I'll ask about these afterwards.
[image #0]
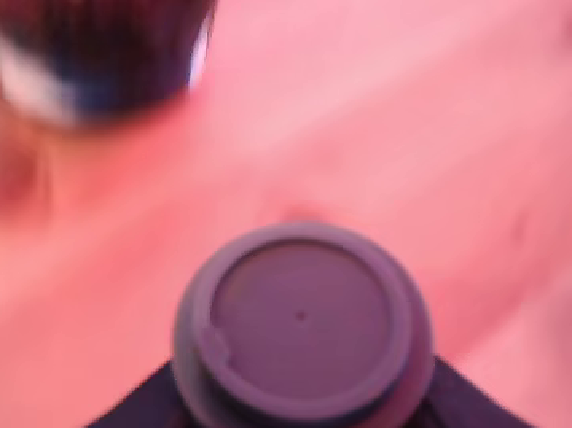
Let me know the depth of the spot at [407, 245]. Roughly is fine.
21 centimetres
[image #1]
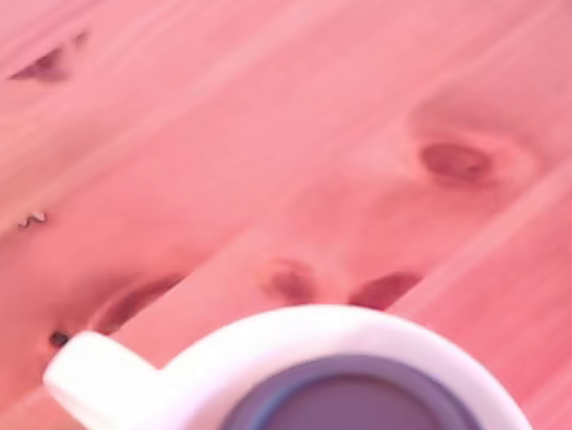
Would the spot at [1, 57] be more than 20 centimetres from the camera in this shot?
yep
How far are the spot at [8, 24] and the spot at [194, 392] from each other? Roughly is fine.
19 centimetres
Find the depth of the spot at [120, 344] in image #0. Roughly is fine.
18 centimetres
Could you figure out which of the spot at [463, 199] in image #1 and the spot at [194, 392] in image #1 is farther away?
the spot at [463, 199] in image #1
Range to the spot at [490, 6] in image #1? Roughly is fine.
30 centimetres
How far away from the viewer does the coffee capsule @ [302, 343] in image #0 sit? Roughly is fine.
9 centimetres
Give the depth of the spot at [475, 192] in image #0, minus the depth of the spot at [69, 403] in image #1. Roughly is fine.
7 centimetres
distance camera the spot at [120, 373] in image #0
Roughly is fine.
18 centimetres
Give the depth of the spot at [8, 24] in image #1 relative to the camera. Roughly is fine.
29 centimetres
